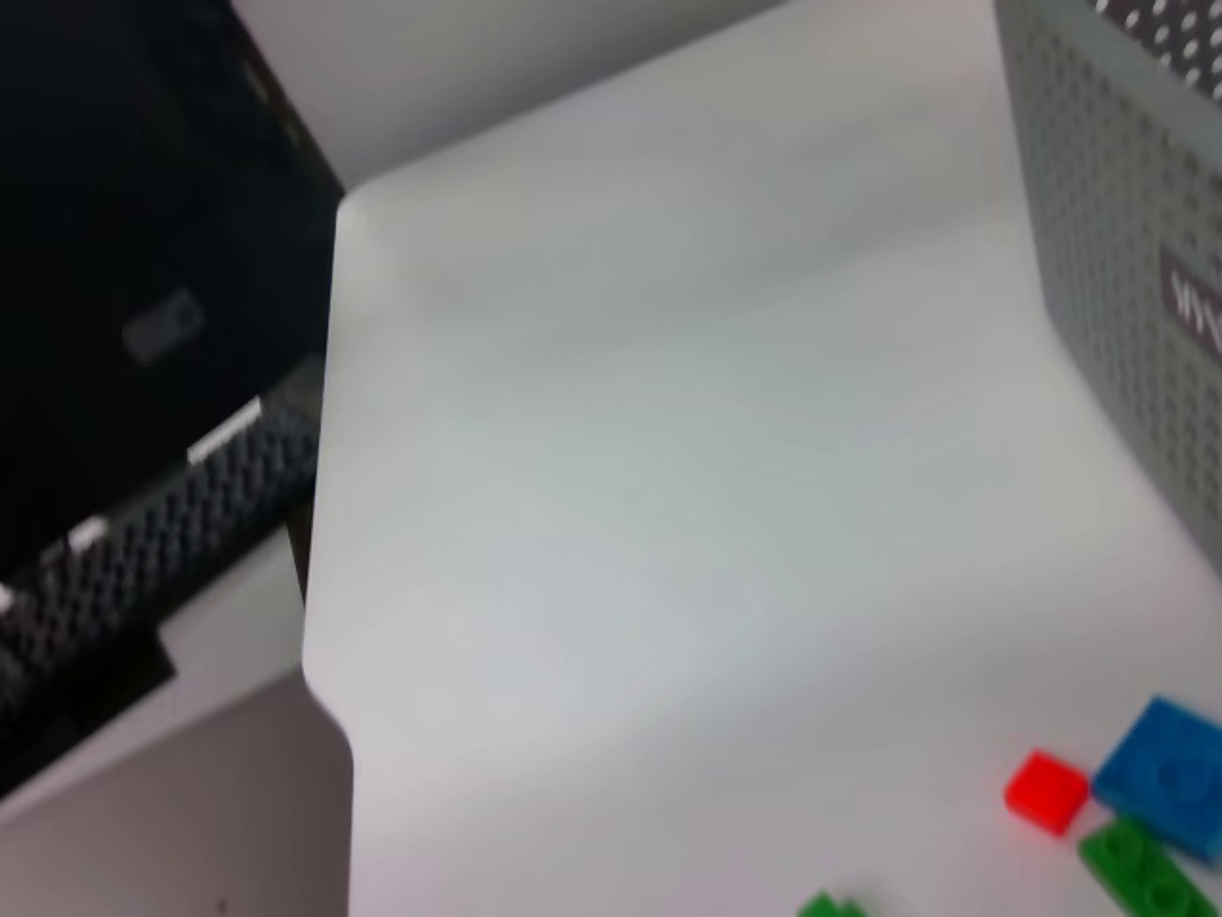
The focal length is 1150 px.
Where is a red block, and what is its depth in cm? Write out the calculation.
Pixel: (1045, 788)
Edge pixels: (1030, 821), (1063, 763)
Span in pixels = sqrt((1063 - 1030)^2 + (821 - 763)^2) = 67 px
True span: about 1.8 cm
Distance from the camera = focal length * true span / span in pixels = 1150 * 1.8 / 67 = 30.9 cm
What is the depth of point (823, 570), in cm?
38.3
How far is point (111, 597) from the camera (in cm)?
82.8
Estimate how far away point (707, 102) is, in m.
0.636
